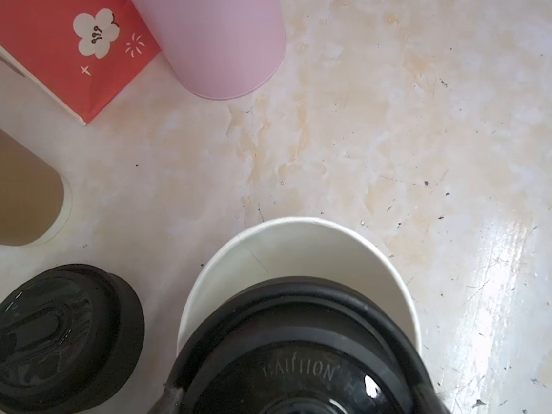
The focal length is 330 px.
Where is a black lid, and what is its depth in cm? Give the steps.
Location: (57, 344)
Edges: (29, 281), (92, 405)
Apparent size = √((92 − 29)² + (405 − 281)²) = 139 px
True size ≈ 8.5 cm
Depth = focal length × true size / apparent size = 330 × 8.5 / 139 = 20.2 cm
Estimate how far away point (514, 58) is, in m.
0.257
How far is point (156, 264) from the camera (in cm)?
24.8
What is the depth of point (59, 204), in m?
0.258
